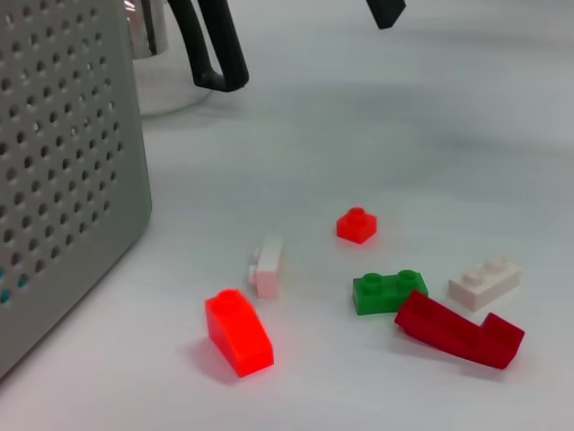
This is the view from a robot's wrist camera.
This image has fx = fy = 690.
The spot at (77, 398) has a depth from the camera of 0.269 m.
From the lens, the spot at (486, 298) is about 0.303 m away.
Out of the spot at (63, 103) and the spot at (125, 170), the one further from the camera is the spot at (125, 170).
